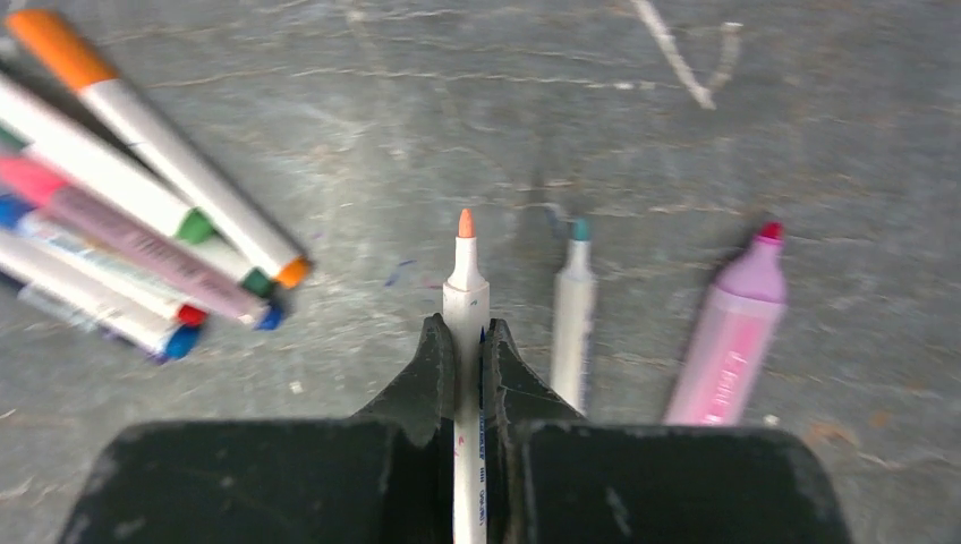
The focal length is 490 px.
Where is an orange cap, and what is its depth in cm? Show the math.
Pixel: (37, 27)
Edges: (45, 64), (75, 33)
Apparent span = sqrt((75 - 45)**2 + (64 - 33)**2) = 43 px
True span ~ 1.4 cm
Distance from the camera = focal length * true span / apparent span = 490 * 1.4 / 43 = 16.0 cm
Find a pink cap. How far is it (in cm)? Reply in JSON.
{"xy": [28, 176], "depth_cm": 16.7}
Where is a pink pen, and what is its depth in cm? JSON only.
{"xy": [746, 305], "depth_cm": 16.1}
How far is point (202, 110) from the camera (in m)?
0.171
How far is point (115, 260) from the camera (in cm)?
17.9
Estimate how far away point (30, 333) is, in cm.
20.8
